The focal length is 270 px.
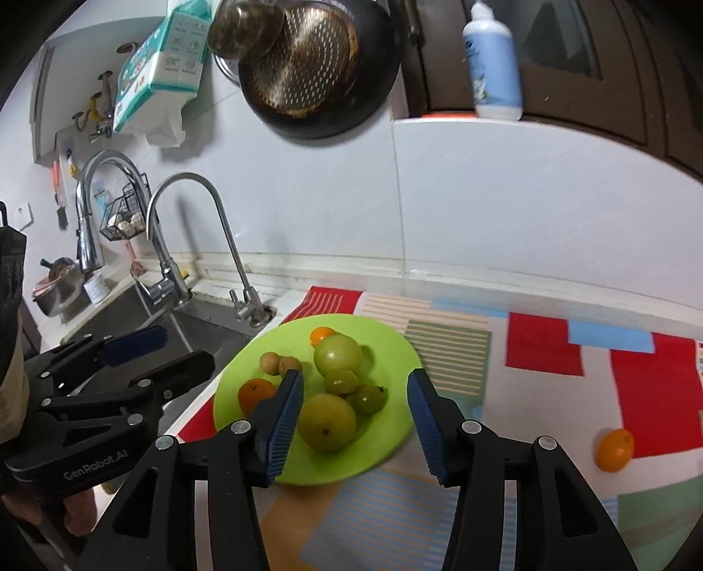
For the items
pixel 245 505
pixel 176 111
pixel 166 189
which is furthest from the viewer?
pixel 166 189

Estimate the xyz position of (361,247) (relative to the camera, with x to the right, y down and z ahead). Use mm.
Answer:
(9, -79, 384)

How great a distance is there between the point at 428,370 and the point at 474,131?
26.7cm

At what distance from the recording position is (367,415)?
0.23 metres

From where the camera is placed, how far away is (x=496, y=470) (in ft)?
0.17

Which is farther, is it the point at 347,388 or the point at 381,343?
the point at 381,343

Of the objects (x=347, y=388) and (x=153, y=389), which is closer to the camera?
(x=153, y=389)

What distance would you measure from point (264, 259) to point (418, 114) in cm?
35.7

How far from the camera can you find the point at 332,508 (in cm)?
16.7

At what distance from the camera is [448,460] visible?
0.06 metres

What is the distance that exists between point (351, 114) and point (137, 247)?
3.236 feet

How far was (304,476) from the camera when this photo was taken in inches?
7.08

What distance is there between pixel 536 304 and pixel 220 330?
1.605 ft

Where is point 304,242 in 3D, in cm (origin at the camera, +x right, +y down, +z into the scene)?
(-8.1, -9.7, 42.3)

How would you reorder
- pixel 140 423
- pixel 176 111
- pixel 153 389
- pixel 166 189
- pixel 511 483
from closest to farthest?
pixel 140 423, pixel 153 389, pixel 511 483, pixel 176 111, pixel 166 189

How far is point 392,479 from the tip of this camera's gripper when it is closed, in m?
0.12

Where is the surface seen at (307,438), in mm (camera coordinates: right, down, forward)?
(-38, 108, 194)

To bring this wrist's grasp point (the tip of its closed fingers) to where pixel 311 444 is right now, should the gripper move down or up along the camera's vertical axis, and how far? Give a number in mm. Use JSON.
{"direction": "down", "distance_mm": 78}

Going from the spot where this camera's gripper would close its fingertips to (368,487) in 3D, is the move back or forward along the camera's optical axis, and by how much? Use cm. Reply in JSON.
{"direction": "forward", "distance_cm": 5.1}

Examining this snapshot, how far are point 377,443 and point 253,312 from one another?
0.29 metres

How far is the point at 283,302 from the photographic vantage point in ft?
1.44

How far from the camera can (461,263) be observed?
13.05 inches

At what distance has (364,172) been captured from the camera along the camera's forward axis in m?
0.32

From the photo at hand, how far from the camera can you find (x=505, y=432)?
196mm

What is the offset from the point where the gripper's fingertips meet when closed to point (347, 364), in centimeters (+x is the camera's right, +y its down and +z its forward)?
(-0.8, 2.2, 12.4)

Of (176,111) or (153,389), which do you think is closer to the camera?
(153,389)

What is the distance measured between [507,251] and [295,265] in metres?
0.33
